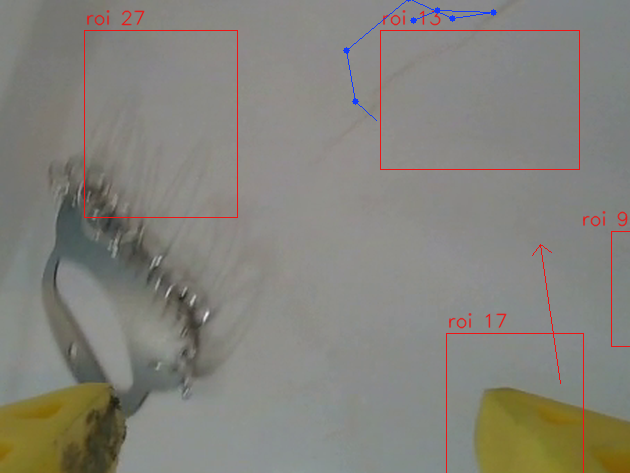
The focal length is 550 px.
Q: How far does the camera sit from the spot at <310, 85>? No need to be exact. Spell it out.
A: two hundred forty millimetres
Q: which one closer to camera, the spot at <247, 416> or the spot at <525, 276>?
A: the spot at <525, 276>
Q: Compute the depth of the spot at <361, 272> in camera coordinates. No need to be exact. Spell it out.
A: two hundred nine millimetres
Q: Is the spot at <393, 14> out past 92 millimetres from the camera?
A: yes
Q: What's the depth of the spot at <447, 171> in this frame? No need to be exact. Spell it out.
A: one hundred ninety-eight millimetres
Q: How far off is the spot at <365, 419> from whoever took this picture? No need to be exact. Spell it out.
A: one hundred ninety-eight millimetres
